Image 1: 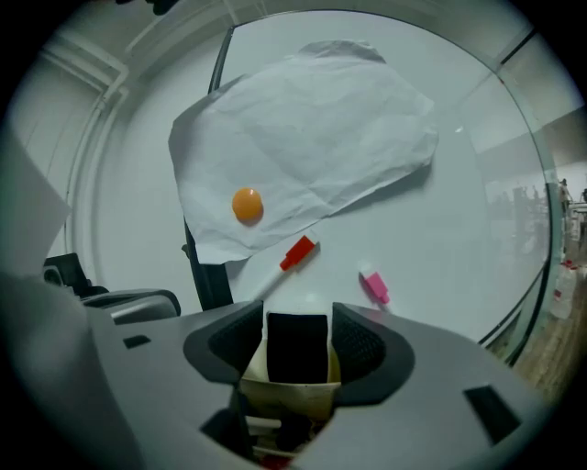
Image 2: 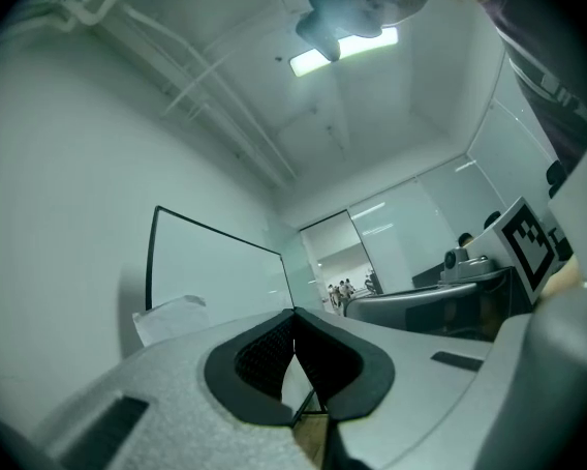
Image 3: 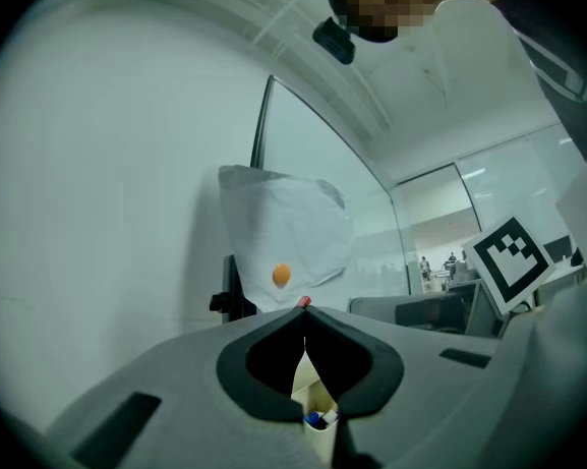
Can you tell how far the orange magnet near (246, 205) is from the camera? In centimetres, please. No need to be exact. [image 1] 12 cm
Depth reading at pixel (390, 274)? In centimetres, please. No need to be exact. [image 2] 204 cm
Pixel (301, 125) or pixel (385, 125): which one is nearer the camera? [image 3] pixel (301, 125)
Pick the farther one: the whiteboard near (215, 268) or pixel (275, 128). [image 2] pixel (275, 128)
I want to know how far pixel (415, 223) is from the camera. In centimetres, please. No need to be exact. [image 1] 11 cm
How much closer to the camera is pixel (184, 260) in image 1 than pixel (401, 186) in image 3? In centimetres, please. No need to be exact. 176 cm
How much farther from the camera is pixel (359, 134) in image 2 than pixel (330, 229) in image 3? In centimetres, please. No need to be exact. 222 cm
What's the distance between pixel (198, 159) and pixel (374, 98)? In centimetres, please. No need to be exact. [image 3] 258 cm
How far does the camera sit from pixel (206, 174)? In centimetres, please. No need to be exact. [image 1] 13 cm
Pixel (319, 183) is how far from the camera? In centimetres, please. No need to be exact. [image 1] 12 cm
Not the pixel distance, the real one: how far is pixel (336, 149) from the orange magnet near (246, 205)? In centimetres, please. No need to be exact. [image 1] 10 cm
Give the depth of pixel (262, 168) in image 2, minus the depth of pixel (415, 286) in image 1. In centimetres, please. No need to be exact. 247 cm
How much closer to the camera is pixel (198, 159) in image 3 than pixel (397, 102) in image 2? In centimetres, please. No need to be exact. 147 cm
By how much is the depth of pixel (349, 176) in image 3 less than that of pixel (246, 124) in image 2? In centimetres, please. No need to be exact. 138 cm
